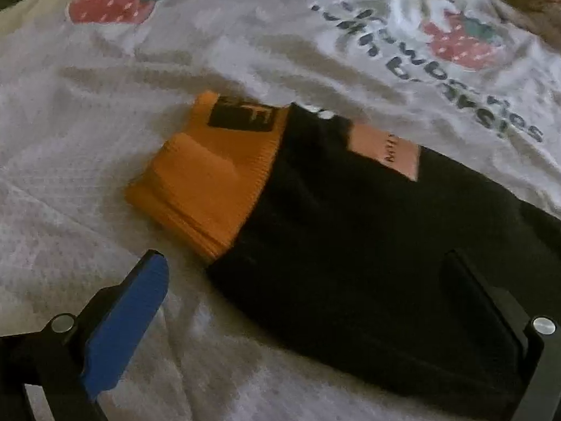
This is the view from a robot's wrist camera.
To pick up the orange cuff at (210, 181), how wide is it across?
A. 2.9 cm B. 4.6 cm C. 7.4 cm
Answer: B. 4.6 cm
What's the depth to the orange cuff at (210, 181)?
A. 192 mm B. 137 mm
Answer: B. 137 mm
